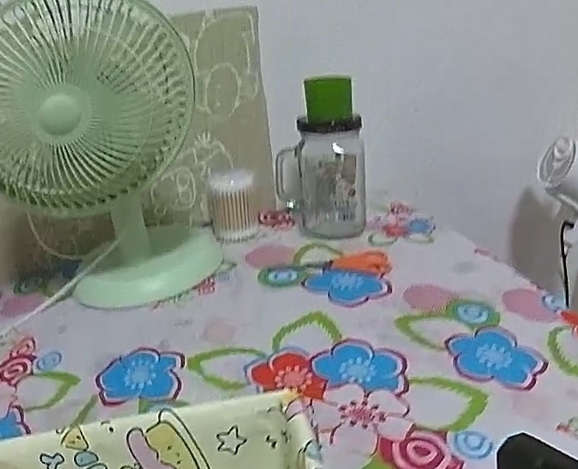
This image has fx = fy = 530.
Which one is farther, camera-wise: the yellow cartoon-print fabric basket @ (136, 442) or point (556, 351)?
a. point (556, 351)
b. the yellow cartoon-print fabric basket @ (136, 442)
a. point (556, 351)
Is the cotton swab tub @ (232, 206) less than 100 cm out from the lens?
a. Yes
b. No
a. Yes
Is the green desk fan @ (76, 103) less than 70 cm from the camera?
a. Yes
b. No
a. Yes
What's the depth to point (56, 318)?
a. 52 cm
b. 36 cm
a. 52 cm
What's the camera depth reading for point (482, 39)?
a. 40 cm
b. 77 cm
b. 77 cm
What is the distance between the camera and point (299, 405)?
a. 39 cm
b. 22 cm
b. 22 cm
